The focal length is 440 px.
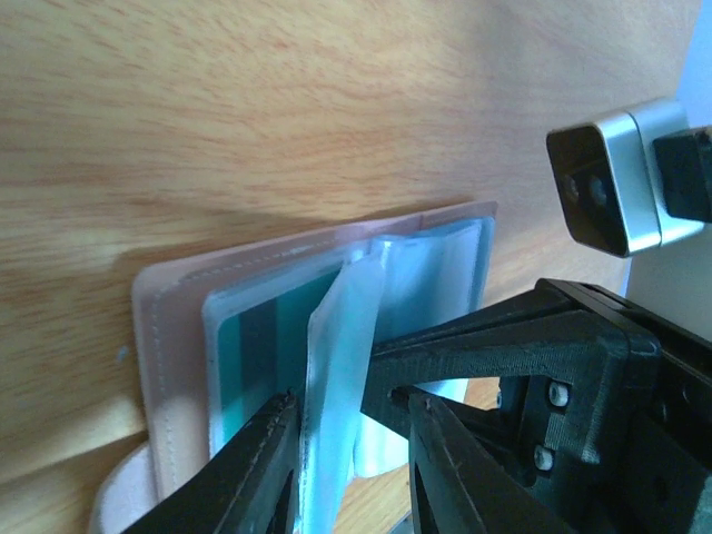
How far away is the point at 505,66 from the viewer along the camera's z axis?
0.604ft

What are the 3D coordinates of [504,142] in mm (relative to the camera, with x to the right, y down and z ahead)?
(71, -56, 201)

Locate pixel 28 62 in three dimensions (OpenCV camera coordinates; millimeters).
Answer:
(-51, -32, 68)

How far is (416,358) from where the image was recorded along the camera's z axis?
132mm

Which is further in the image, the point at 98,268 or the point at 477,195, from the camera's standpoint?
the point at 477,195

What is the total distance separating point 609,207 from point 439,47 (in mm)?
75

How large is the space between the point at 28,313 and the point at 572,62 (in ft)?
0.890

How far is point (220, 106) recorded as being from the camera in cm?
9.4

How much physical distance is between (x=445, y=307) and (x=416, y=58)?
9.1cm

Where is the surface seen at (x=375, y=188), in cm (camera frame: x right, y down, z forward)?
(0.7, -2.4, 14.0)

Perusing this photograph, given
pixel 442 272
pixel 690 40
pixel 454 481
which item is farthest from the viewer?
pixel 690 40

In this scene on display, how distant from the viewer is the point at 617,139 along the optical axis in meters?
0.117

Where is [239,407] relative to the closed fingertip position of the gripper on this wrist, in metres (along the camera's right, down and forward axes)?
(-0.029, 0.002, 0.013)

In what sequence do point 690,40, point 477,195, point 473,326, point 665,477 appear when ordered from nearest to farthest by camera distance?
point 665,477 < point 473,326 < point 477,195 < point 690,40

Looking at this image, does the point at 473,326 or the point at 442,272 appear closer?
the point at 473,326

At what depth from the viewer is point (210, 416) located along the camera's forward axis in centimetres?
10.5

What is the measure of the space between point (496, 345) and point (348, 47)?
0.303ft

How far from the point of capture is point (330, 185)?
0.409 ft

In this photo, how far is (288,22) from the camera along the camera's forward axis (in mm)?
101

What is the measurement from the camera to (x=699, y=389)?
106 millimetres

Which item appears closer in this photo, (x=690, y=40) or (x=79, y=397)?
(x=79, y=397)

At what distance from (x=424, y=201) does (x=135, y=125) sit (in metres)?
0.106

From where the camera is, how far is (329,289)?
12.4cm

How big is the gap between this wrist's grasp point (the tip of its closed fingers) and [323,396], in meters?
0.018

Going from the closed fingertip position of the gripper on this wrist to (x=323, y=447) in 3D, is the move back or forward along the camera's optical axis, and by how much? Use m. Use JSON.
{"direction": "forward", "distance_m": 0.021}

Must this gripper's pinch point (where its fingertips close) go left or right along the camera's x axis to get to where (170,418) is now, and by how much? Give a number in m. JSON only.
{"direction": "left", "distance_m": 0.043}
